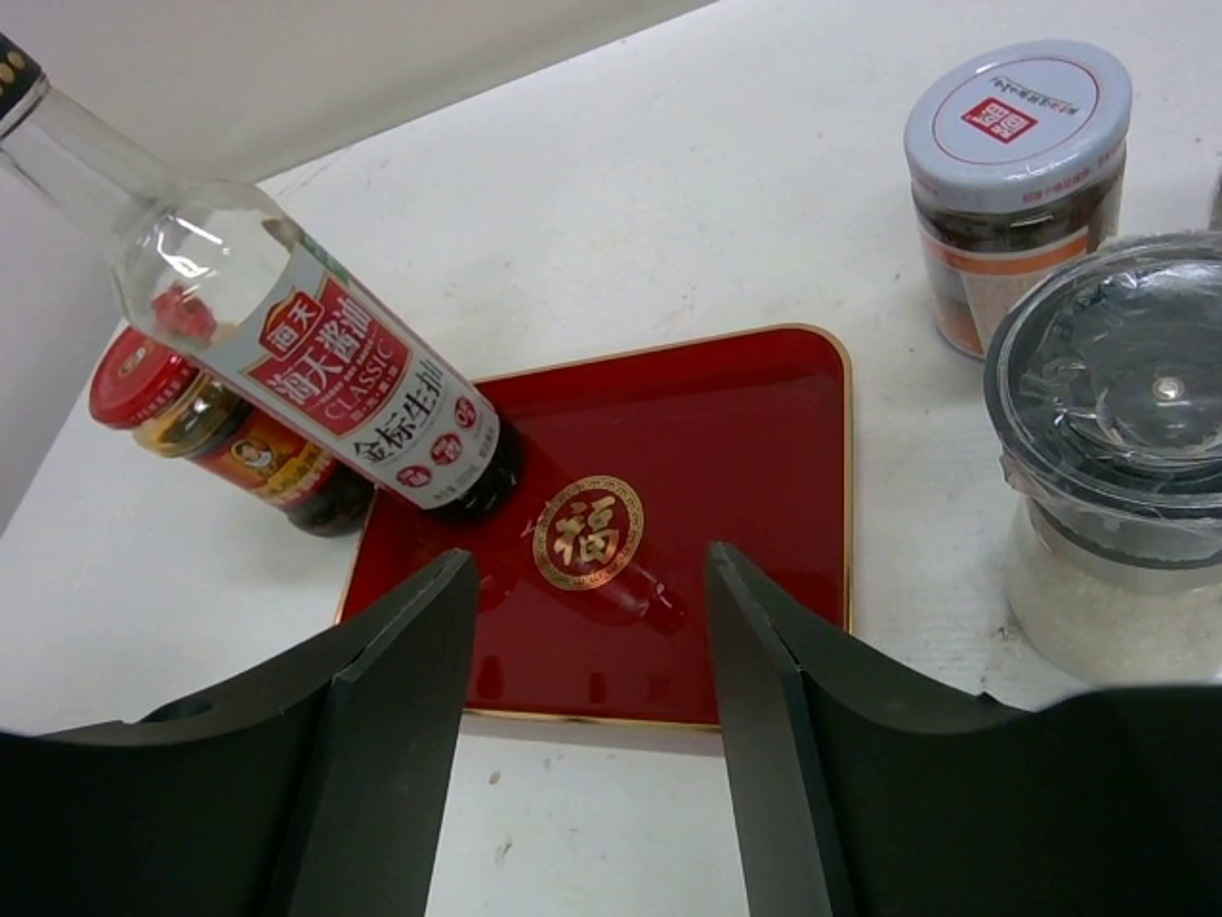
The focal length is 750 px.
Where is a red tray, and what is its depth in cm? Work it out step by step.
Pixel: (673, 449)
Endpoints: (595, 362), (595, 719)
Size in the image = 719 - 362 = 357 px
True size ≈ 16.3 cm
Depth = focal length · true size / size in the image = 750 · 16.3 / 357 = 34.2 cm
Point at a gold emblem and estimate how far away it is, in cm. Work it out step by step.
Pixel: (592, 526)
Endpoints: (544, 577), (632, 489)
Size in the image = √((632 - 544)² + (577 - 489)²) = 124 px
True size ≈ 5.5 cm
Depth = focal length · true size / size in the image = 750 · 5.5 / 124 = 33.3 cm
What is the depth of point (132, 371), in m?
0.317
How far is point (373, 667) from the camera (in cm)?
8.6
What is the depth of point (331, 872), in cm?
7.2
